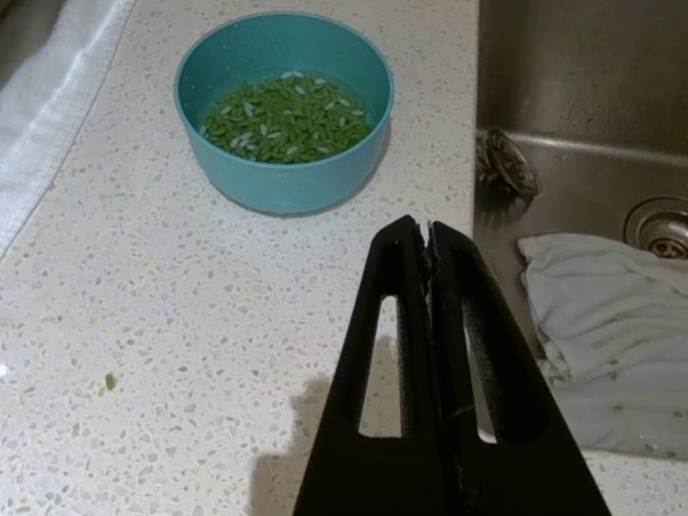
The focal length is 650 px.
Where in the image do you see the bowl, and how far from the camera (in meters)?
(284,107), 0.353 meters

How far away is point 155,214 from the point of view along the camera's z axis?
0.35 m

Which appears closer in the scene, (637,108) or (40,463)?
(40,463)

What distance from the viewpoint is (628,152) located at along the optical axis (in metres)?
0.59

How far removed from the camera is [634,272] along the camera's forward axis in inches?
20.83

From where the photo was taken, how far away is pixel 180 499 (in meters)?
0.27

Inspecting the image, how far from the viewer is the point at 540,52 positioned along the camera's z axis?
1.743 ft

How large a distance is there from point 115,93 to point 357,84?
14.4 cm

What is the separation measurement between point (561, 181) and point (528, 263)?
0.317ft

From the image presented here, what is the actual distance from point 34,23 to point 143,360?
0.23m

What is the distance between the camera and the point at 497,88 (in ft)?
1.85

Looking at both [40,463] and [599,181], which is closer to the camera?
[40,463]

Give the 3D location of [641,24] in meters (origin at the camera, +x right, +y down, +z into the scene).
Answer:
(0.231, -0.182, 0.499)

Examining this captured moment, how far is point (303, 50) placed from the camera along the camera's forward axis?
353mm

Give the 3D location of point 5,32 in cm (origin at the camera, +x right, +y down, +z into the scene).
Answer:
(-19.9, -13.3, 38.8)

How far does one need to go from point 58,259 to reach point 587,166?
0.46 meters

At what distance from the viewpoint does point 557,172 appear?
0.59 meters

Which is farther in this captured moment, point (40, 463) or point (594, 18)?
point (594, 18)
